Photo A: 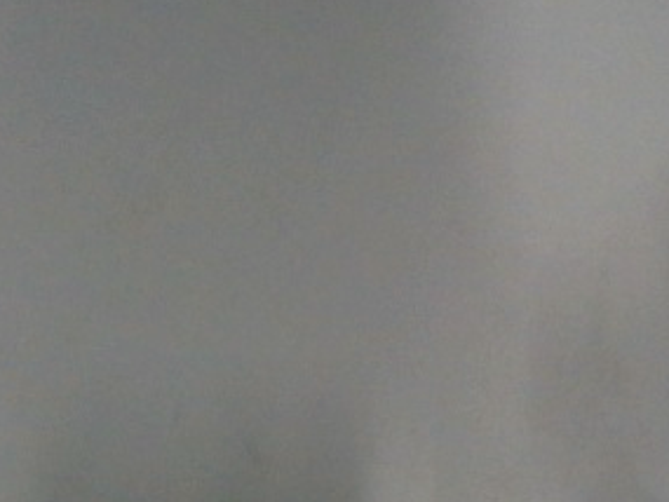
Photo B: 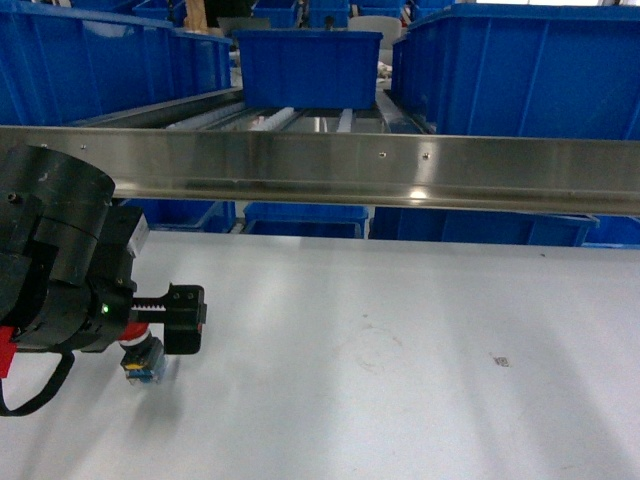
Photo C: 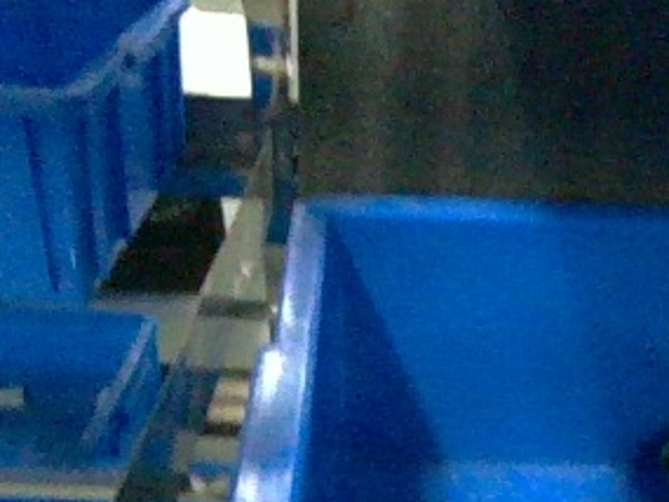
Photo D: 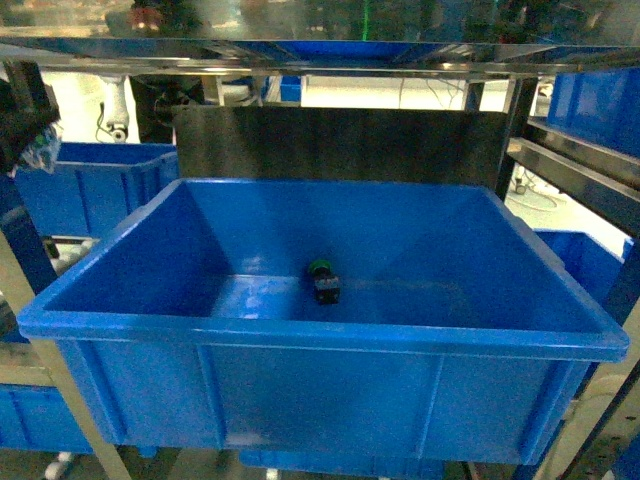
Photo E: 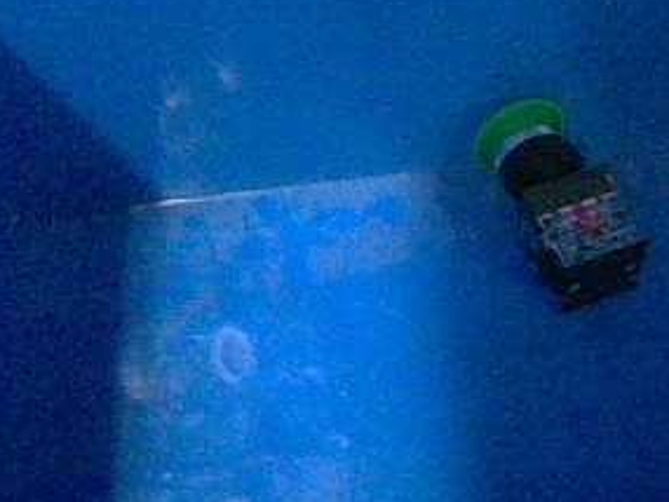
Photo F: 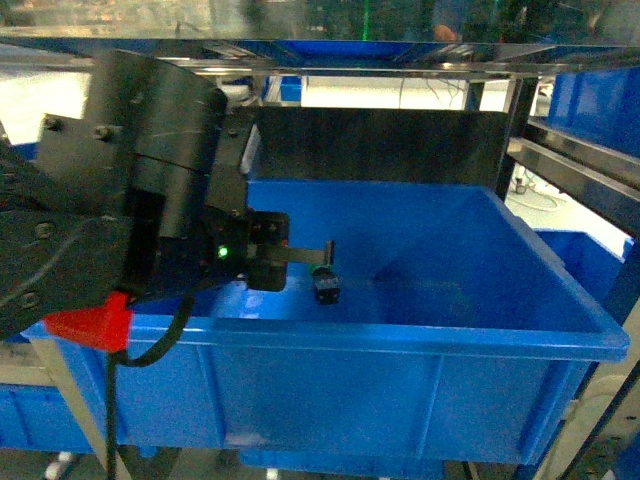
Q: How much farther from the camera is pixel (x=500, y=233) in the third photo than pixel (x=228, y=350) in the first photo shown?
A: 30.7 centimeters
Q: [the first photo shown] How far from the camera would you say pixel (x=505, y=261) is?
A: 14.7 centimeters
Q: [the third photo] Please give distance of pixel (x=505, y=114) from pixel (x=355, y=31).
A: 7.8 centimeters
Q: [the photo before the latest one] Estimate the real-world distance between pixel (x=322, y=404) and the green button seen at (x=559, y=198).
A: 11.0 centimeters
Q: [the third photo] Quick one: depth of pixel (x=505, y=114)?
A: 45.0 centimeters
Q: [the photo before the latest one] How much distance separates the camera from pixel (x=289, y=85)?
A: 35.3 centimeters
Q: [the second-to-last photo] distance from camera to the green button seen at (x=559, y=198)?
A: 33.3 centimeters
